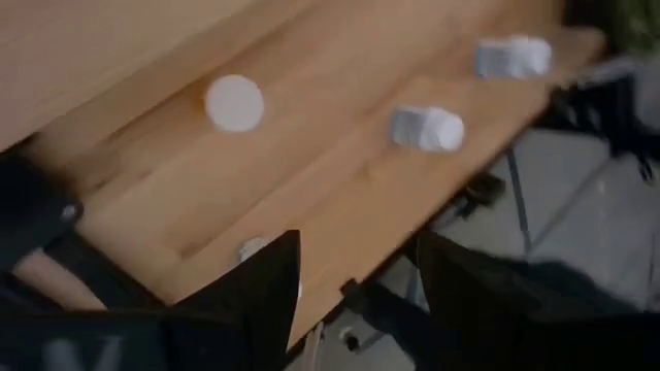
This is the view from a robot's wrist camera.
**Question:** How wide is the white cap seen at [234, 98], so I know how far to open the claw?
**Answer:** In reality, the white cap seen at [234, 98] is 4.5 centimetres wide.

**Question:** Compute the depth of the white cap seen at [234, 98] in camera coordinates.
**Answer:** The white cap seen at [234, 98] appears at a camera distance of 25.9 centimetres.

